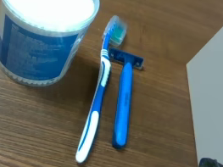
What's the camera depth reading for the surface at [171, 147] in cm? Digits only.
27.5
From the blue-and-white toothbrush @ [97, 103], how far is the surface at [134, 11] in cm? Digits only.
17.9
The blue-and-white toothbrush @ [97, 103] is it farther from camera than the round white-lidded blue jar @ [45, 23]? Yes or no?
Yes
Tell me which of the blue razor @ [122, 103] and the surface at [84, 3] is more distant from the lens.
blue razor @ [122, 103]
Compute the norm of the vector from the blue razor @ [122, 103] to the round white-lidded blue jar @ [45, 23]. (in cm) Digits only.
11.3
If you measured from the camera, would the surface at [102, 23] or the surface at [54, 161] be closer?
surface at [54, 161]
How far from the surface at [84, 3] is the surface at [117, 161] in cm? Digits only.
13.7
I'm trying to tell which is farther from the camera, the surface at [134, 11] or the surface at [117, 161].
surface at [134, 11]
